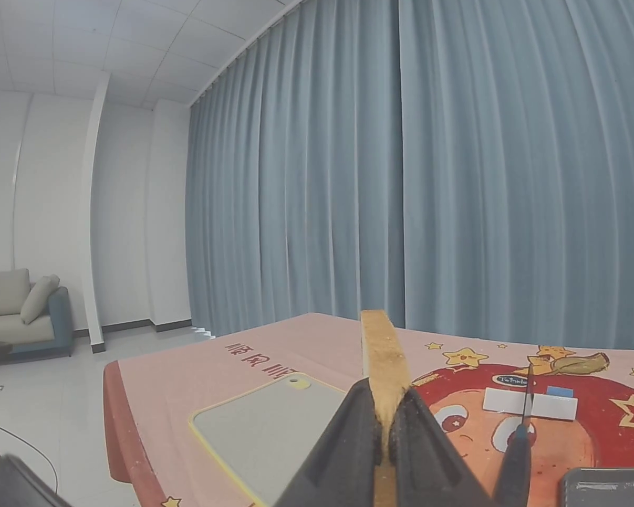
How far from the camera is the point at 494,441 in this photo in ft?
0.697

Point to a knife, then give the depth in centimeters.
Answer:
(518,461), 13.0 centimeters

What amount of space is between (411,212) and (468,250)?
11.28 inches

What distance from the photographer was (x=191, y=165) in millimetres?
3201

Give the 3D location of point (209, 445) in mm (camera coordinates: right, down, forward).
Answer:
(-132, 215, 275)

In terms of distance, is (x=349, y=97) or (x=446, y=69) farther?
(x=349, y=97)

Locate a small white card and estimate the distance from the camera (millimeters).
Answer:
(553, 408), 211 millimeters

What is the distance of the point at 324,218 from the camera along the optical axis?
156.3 cm

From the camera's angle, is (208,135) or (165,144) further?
(165,144)

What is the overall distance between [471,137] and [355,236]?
0.702 metres

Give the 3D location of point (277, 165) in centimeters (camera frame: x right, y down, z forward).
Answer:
(-28.3, -59.5, 185.0)

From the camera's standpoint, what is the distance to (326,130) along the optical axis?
148.0cm

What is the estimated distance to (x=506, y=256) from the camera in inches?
32.24

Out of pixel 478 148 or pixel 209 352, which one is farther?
pixel 478 148

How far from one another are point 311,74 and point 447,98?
0.991 m

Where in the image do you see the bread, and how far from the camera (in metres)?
(381, 363), 0.086 metres

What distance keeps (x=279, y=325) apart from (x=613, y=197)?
1.123m

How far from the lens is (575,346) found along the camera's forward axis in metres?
0.639

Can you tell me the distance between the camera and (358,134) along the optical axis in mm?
1283

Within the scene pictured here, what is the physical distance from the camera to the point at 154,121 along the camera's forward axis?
318.0 centimetres
